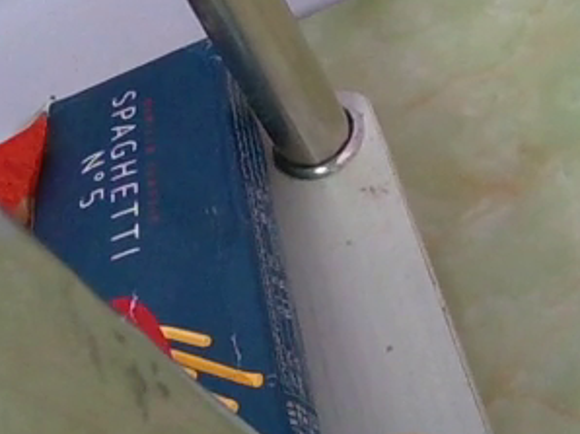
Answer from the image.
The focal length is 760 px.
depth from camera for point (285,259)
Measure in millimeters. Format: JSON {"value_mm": 217}
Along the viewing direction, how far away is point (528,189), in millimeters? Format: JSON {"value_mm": 283}
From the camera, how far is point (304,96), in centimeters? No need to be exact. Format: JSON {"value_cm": 22}
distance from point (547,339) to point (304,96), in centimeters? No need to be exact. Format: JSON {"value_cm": 12}
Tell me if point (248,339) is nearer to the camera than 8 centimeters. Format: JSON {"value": false}
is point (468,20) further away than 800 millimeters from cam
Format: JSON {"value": false}
